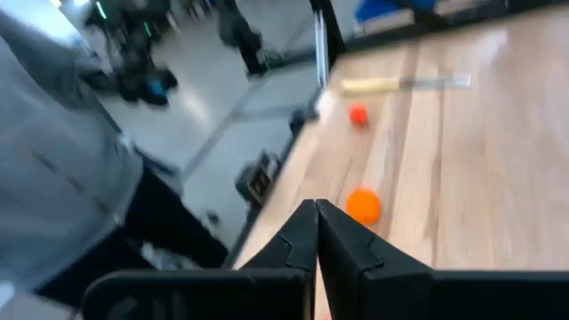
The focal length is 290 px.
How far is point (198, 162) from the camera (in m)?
2.347
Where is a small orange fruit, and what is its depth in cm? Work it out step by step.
Position in the image: (364, 204)
Edge pixels: (349, 196), (379, 215)
Apparent size = sqrt((379 - 349)^2 + (215 - 196)^2) = 36 px
True size ≈ 3.9 cm
Distance from the camera = focal length * true size / apparent size = 290 * 3.9 / 36 = 31.4 cm
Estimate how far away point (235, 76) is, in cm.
350.5
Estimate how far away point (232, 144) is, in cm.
232.8
